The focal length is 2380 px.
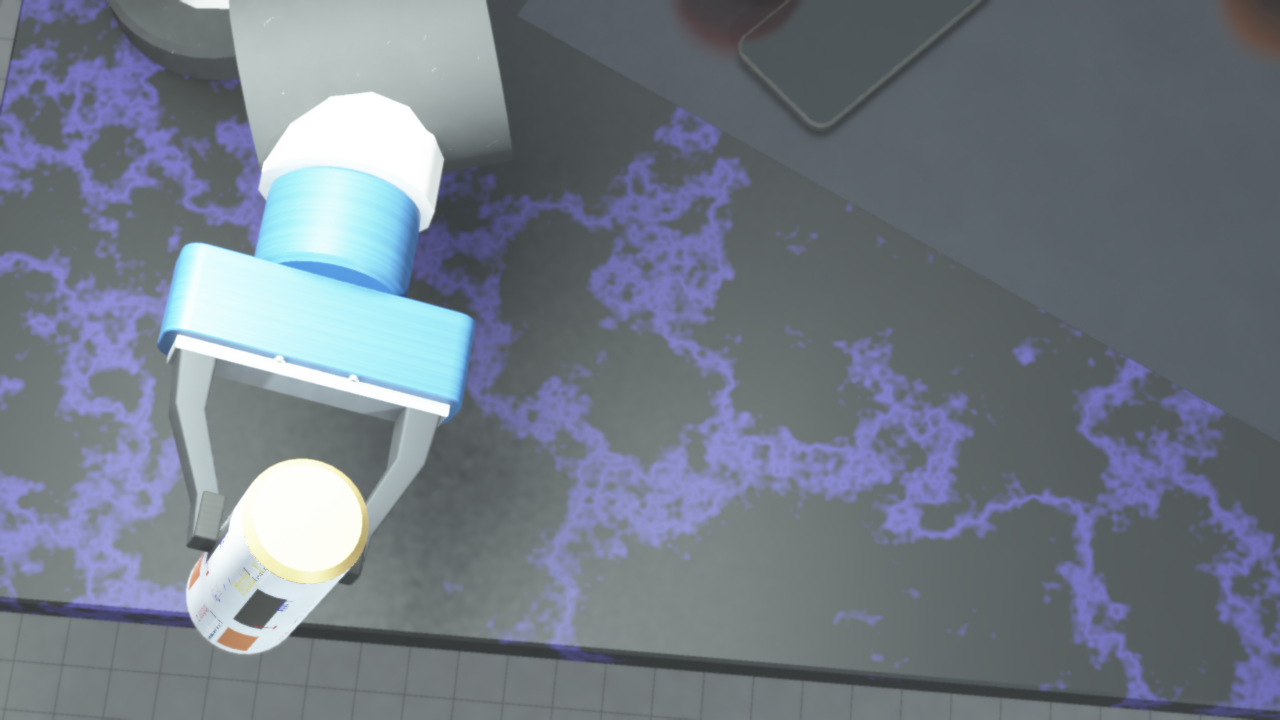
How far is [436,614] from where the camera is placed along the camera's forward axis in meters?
1.267

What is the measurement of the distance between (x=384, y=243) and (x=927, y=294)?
37.9cm

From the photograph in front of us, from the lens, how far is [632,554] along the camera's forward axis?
4.191 feet

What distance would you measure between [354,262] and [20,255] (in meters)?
0.360

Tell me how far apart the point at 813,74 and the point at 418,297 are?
0.855 ft

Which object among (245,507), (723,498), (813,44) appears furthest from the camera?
(813,44)

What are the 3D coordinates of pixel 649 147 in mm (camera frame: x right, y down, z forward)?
(5, -122, 1361)

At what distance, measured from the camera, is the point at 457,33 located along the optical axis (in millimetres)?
1082

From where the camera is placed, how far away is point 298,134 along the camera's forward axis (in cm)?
107.8

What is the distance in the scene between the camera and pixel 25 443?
130.1 centimetres

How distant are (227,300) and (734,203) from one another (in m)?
0.387

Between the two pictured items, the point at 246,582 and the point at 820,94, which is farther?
the point at 820,94

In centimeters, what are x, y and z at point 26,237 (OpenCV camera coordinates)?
(-34.6, -6.9, 134.4)

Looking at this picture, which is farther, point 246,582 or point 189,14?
point 189,14

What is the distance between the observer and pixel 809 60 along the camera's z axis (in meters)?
1.370

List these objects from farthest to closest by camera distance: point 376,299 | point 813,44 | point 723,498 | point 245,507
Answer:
point 813,44 > point 723,498 > point 376,299 > point 245,507

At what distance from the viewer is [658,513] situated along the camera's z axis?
128.5cm

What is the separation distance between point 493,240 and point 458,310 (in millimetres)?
46

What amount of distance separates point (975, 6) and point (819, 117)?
11.8 centimetres

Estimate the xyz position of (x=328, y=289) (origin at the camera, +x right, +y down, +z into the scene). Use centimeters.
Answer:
(-14.0, -3.2, 106.6)

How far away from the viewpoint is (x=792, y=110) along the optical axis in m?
1.365

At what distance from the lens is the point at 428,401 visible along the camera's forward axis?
1072 millimetres
